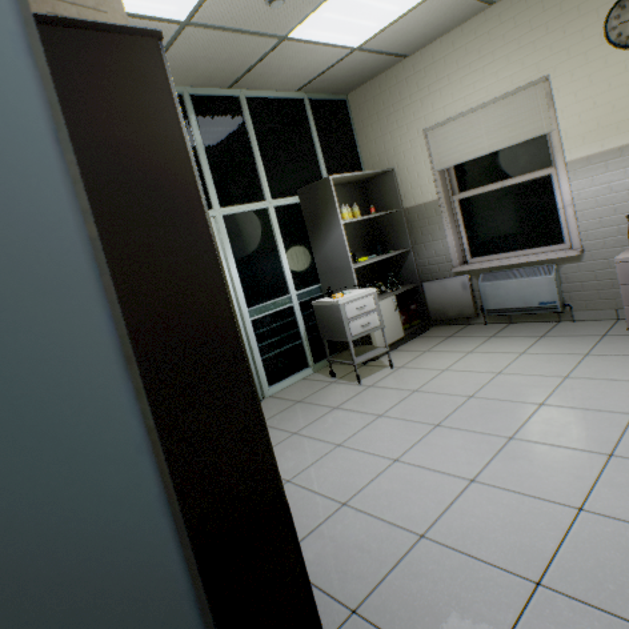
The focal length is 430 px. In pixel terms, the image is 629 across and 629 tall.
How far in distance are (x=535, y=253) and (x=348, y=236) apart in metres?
2.10

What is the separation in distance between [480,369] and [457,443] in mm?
1295

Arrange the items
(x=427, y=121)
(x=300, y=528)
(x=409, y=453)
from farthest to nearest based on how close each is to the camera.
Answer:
(x=427, y=121) → (x=409, y=453) → (x=300, y=528)

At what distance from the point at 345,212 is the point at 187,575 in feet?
15.0

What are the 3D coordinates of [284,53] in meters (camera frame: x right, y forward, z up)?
(-0.30, 3.97, 2.52)

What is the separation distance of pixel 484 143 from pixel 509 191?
601mm

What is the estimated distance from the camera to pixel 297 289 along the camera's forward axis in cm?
500

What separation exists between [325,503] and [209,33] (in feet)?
11.6

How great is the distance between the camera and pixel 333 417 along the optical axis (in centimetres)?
367

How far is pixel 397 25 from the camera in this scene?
13.4ft

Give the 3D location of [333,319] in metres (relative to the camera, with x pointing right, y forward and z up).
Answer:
(0.18, 4.31, -0.04)

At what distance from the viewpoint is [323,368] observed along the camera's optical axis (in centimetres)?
515

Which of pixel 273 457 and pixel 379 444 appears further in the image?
pixel 379 444

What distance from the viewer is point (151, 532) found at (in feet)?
1.44

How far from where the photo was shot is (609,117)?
3971 millimetres

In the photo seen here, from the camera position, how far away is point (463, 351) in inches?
180

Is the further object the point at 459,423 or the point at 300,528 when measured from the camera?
the point at 459,423

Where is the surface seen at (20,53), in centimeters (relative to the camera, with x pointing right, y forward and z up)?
(-28, 37, 25)

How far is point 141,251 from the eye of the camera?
1196 millimetres

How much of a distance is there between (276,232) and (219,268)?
3.51 m

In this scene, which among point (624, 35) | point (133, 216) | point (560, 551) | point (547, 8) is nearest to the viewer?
point (133, 216)

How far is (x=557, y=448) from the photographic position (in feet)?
8.42

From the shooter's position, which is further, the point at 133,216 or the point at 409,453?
the point at 409,453
